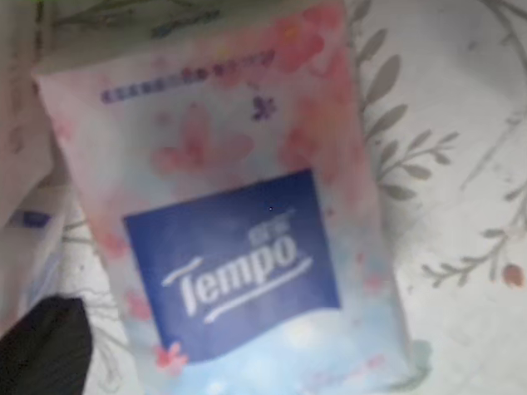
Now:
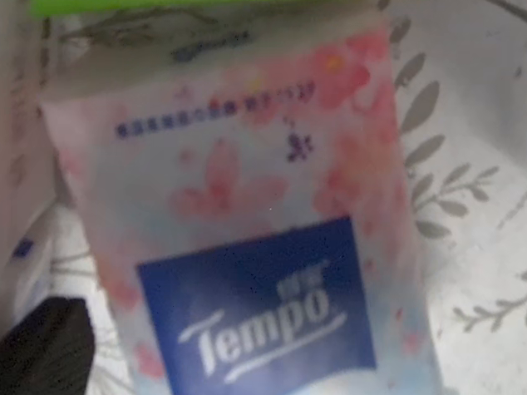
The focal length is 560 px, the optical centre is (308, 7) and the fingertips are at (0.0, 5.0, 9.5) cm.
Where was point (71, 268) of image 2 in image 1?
[73, 235]
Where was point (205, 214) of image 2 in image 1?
[183, 169]
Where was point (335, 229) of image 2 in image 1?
[298, 180]
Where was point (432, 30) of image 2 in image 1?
[391, 8]
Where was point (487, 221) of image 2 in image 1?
[450, 183]
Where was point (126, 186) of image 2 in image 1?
[112, 146]
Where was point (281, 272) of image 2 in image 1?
[252, 221]
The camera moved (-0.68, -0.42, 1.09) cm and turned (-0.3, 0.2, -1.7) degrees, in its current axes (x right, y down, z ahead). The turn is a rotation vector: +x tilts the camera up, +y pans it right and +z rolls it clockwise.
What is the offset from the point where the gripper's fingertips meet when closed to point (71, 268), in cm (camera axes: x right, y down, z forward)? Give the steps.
In image 1: (73, 235)
Lens distortion: small
With the camera's turn undone = (73, 235) rotated by (0.3, -0.2, 1.7) degrees = (65, 225)
Disparity in y = 225 - 268 = -43 px
Pixels from centre = 225 - 7 = 218 px
Depth = (focal length · move down - pixels from centre · move ahead) / disparity = (560 · (-0.42) - 218 · 1.09) / (-43) = (-235.2 - 237.62) / (-43) = -472.82 / (-43) = 11.0 cm
Right of the camera ≈ -4.7 cm
Down from the camera ≈ 4.8 cm
From the fingertips = (right, down, depth) - fingertips = (-4.7, 4.8, 11.0) - (0.0, 5.0, 9.5) = (-4.7, -0.2, 1.5) cm
Between the fingers? maybe
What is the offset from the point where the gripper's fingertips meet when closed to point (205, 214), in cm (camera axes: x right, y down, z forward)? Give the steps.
In image 1: (183, 169)
Lens distortion: small
With the camera's turn undone = (183, 169) rotated by (0.3, -0.2, 1.7) degrees = (176, 162)
Disparity in y = 162 - 214 = -52 px
Pixels from centre = 162 - 7 = 155 px
Depth = (focal length · move down - pixels from centre · move ahead) / disparity = (560 · (-0.42) - 155 · 1.09) / (-52) = (-235.2 - 168.95) / (-52) = -404.15 / (-52) = 7.8 cm
Right of the camera ≈ -1.4 cm
Down from the camera ≈ 2.7 cm
From the fingertips = (right, down, depth) - fingertips = (-1.4, 2.7, 7.8) - (0.0, 5.0, 9.5) = (-1.4, -2.3, -1.7) cm
Between the fingers? no
